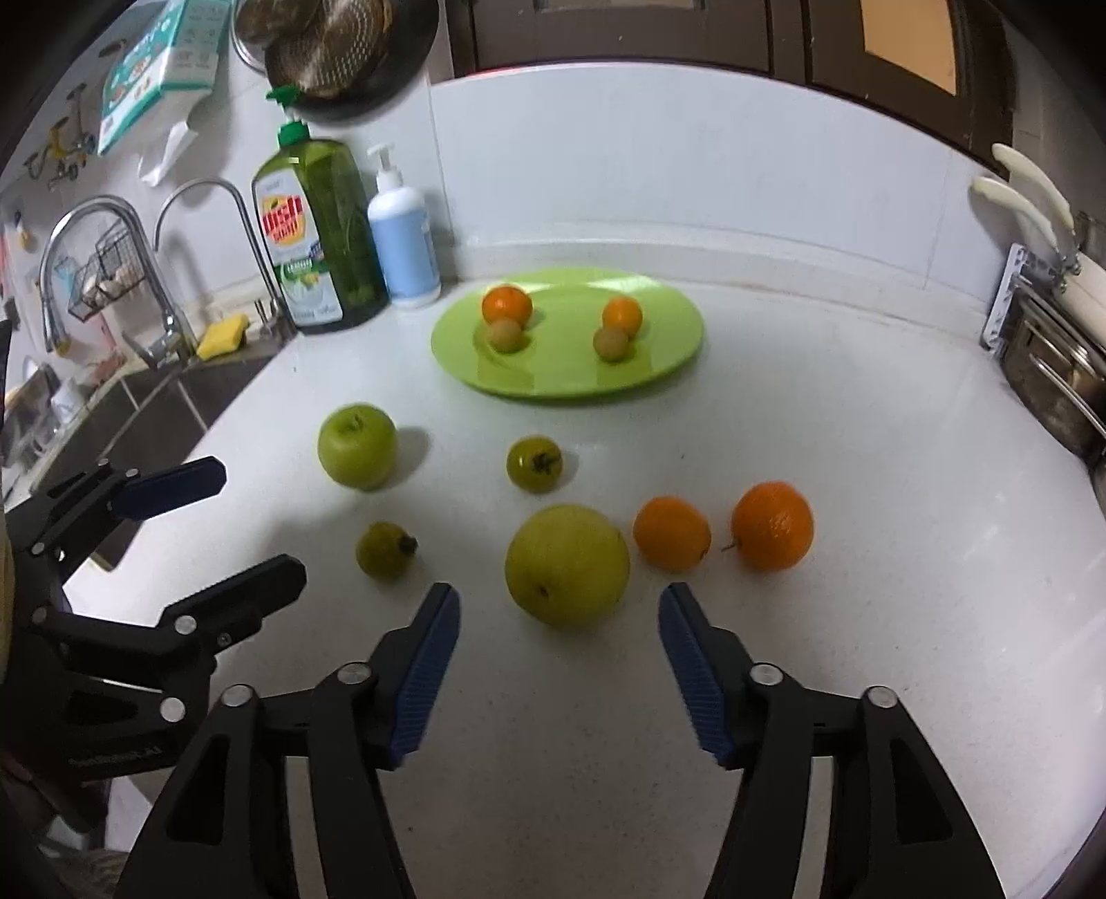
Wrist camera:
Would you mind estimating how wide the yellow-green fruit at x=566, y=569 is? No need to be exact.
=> around 46 mm
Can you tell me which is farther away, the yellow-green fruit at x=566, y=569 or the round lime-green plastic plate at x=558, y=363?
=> the round lime-green plastic plate
